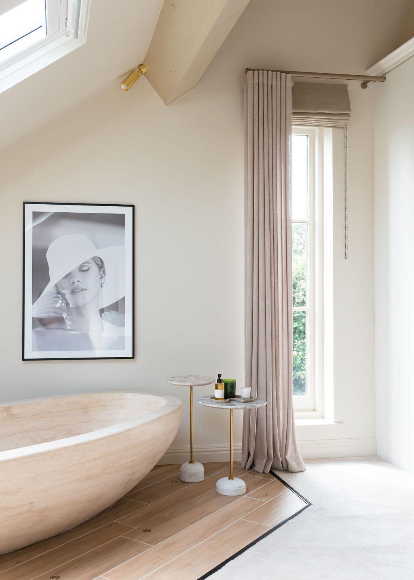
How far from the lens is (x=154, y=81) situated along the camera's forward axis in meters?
3.36

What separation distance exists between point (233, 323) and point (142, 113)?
65.7 inches

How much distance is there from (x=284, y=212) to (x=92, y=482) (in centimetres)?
219

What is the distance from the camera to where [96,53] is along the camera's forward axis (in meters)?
2.81

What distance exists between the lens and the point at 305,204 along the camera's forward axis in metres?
3.89

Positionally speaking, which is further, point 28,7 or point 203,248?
point 203,248

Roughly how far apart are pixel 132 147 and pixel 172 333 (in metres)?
1.37

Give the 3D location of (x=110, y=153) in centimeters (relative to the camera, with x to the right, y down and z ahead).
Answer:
(-69, -97, 339)

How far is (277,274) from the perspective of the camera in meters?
3.39

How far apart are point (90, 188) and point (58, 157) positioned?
30cm

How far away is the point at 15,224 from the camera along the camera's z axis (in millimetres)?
3236

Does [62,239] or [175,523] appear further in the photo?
[62,239]

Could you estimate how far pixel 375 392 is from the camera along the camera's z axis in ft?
12.2

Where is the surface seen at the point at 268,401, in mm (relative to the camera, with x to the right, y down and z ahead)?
(427, 771, 3299)

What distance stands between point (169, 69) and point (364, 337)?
2.42 metres

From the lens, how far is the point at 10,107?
107 inches

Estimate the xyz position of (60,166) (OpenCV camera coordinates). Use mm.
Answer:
(-1015, -855, 3312)

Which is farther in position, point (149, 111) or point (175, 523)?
point (149, 111)

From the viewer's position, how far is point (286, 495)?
2863mm

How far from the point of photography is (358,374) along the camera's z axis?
3701 millimetres

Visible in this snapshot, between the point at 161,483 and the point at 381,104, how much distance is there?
3.19m
